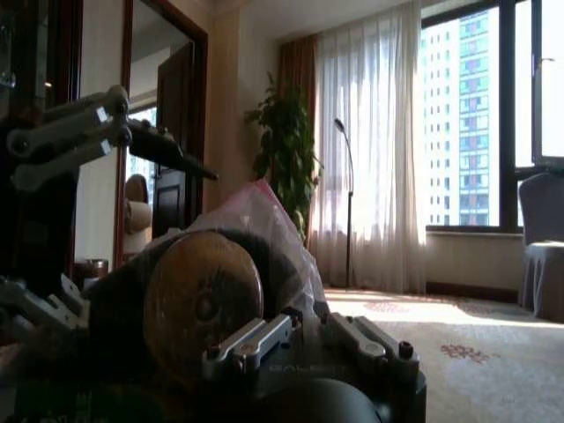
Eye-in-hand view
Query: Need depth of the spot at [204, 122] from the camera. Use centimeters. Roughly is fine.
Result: 310 centimeters
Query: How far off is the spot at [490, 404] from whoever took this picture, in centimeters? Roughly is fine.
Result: 98 centimeters
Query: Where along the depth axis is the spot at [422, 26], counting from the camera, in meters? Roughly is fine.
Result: 3.21 meters
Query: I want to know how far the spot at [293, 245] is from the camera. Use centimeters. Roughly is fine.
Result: 24 centimeters
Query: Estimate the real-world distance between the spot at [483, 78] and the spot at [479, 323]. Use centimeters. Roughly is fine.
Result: 202 centimeters
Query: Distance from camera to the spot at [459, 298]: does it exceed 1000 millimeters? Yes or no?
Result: Yes
